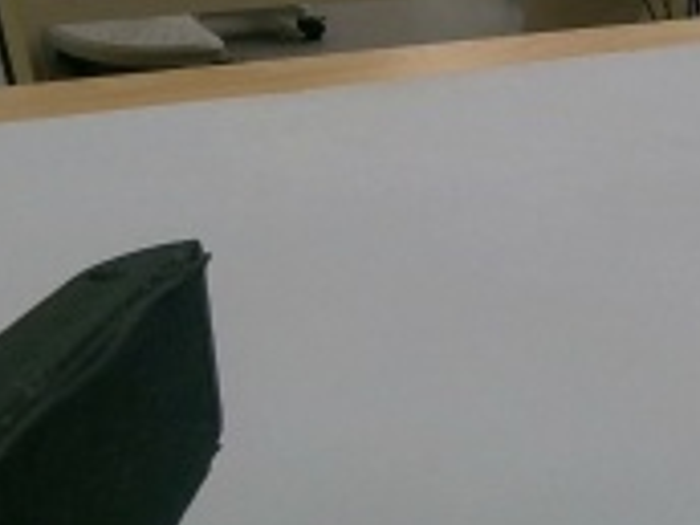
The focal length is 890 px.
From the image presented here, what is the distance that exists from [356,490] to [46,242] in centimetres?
15.9

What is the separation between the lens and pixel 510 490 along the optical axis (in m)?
0.218

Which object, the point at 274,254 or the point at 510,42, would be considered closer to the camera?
the point at 274,254

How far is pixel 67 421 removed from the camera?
0.236 ft

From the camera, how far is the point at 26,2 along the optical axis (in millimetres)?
1399

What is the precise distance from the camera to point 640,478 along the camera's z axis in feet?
0.713

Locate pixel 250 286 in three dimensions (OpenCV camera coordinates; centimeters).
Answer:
(-3.0, 0.8, 29.7)

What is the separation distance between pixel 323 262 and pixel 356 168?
0.226ft

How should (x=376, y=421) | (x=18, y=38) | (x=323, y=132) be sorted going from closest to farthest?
(x=376, y=421) < (x=323, y=132) < (x=18, y=38)

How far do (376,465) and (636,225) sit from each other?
0.151 metres

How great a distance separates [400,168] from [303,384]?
0.133 m

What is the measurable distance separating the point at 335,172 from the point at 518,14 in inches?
54.67

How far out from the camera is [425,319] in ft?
0.915

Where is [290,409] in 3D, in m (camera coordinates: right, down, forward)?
(-0.015, 0.039, 0.249)

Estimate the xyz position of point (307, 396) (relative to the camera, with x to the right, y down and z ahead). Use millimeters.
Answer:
(-10, 37, 252)

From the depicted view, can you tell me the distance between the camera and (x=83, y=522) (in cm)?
7.4

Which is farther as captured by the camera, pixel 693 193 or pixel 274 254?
pixel 693 193

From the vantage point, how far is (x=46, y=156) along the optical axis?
378mm

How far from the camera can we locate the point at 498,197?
0.342 m

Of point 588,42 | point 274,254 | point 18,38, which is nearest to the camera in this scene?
point 274,254

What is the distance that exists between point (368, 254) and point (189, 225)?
0.066 m

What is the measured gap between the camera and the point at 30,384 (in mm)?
71
